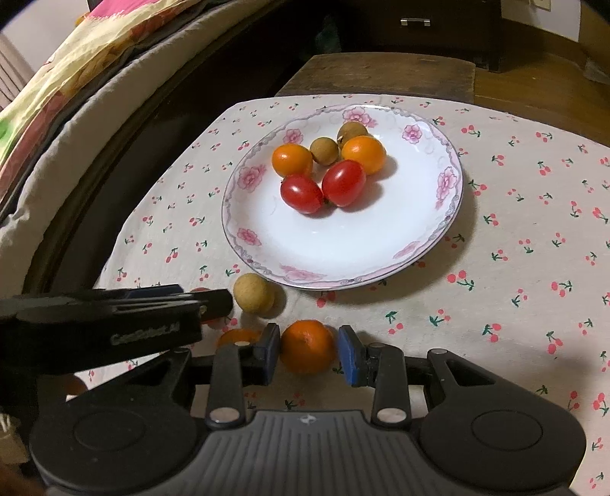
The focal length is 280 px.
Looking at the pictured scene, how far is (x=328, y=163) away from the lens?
0.782 feet

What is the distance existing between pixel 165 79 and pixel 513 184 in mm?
469

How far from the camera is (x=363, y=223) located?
20.7 cm

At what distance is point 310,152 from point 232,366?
0.197 m

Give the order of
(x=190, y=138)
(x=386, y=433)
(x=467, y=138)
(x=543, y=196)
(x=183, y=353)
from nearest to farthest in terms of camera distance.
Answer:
(x=386, y=433)
(x=183, y=353)
(x=543, y=196)
(x=467, y=138)
(x=190, y=138)

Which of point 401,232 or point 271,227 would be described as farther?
point 271,227

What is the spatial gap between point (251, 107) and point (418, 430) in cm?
41.7

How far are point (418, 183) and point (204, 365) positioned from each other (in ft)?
0.637

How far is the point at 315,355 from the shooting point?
0.435 feet

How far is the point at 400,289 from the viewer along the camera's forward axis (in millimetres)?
181

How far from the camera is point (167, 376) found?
0.227 ft

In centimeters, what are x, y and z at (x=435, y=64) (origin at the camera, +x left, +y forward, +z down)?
(-18.8, 30.5, -29.3)

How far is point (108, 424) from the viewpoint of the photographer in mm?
44

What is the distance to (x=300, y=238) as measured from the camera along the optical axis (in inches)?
8.57

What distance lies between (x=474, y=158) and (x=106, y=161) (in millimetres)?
432

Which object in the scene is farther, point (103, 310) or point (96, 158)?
point (96, 158)

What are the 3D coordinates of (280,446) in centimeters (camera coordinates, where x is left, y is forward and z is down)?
(0.5, 4.8, 3.5)

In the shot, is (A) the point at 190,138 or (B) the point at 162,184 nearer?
(B) the point at 162,184

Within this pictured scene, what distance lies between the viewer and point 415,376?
86 mm

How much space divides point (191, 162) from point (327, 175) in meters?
0.218

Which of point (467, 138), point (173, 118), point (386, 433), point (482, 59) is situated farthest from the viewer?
point (482, 59)

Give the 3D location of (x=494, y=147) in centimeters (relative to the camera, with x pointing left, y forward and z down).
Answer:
(-17.3, 20.4, -10.9)

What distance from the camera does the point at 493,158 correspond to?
0.657ft
